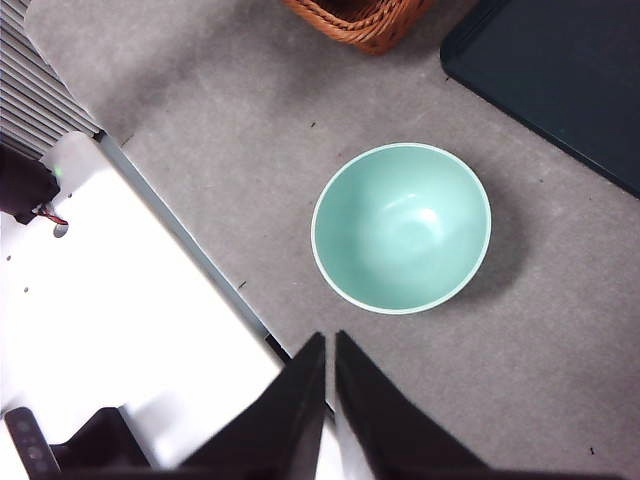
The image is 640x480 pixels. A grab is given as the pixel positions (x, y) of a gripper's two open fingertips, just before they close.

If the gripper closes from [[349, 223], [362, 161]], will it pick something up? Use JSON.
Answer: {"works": false, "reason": "slips"}

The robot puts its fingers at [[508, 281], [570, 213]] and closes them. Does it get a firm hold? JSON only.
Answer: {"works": false, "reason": "misses"}

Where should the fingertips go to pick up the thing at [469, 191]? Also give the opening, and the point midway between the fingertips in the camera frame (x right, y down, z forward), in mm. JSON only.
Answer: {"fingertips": [[427, 210], [430, 137]], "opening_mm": 61, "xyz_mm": [76, -49, 340]}

